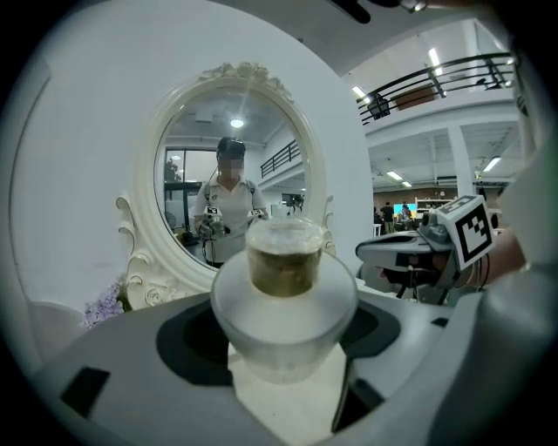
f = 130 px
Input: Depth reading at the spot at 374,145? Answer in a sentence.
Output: Looking through the camera, the spot at 374,145 is about 6.6 feet away.
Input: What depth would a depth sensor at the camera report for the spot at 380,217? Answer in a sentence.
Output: Seen from the camera, the spot at 380,217 lies at a depth of 16.9 feet.
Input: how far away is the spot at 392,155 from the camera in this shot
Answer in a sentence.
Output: Measured from the camera, the spot at 392,155 is 8.0 feet away.
